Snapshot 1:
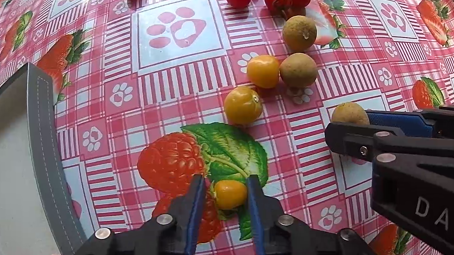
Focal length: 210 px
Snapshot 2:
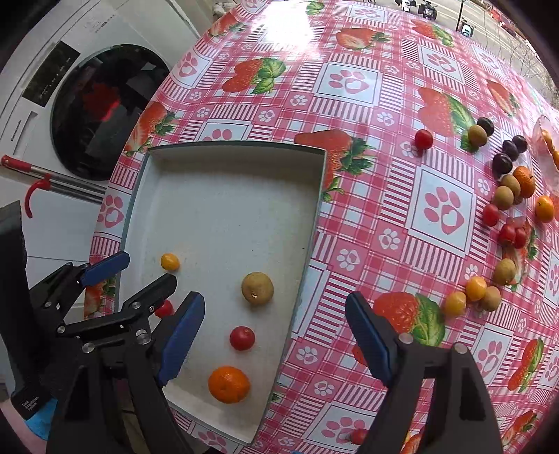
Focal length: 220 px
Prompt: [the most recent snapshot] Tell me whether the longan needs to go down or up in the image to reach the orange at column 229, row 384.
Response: down

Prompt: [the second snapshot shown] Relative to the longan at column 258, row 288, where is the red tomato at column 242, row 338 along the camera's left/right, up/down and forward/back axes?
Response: 1.5 cm to the left; 4.6 cm down; 0.4 cm forward

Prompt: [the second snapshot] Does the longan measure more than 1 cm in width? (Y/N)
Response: Y

